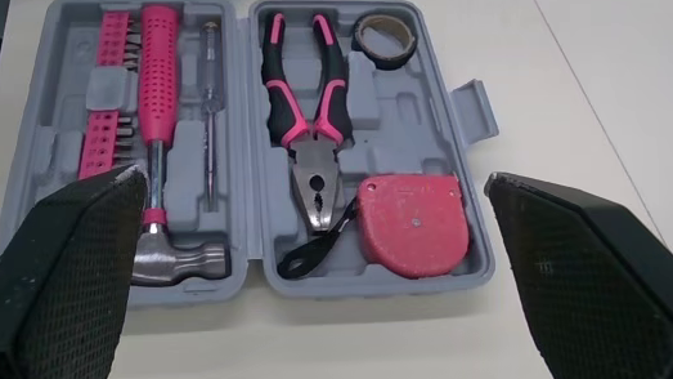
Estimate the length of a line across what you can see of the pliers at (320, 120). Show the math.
Physical size: about 4.8 cm
Opposite edges: (268, 125), (349, 118)
Size in pixels = sqrt((349 - 268)^2 + (125 - 118)^2) = 81 px
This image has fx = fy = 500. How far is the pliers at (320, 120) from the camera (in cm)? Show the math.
Depth = focal length * physical size / size in pixels = 500 * 4.8 / 81 = 29.6 cm
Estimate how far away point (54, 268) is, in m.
0.062
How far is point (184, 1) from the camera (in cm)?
33.0
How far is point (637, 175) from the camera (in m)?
0.319
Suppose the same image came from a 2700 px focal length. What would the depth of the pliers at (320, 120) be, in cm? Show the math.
Depth = focal length * physical size / size in pixels = 2700 * 4.8 / 81 = 160.0 cm
